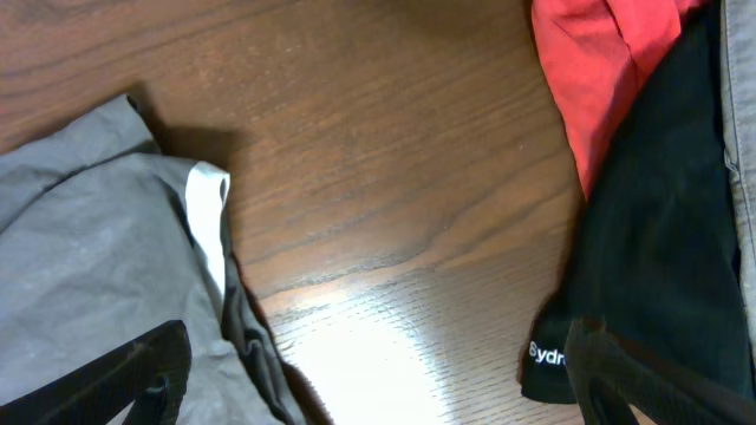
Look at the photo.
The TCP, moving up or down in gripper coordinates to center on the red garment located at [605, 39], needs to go 7.0 cm up.
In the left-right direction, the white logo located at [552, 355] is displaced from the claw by 11.7 cm to the right.
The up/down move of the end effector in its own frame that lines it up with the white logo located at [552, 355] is 12.1 cm down.
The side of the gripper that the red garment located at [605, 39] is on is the right.
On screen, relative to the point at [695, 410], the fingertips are higher.
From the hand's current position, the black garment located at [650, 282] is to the right.
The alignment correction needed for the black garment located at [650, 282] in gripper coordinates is 17.3 cm to the right and 7.0 cm down.
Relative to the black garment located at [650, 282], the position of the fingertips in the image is lower.
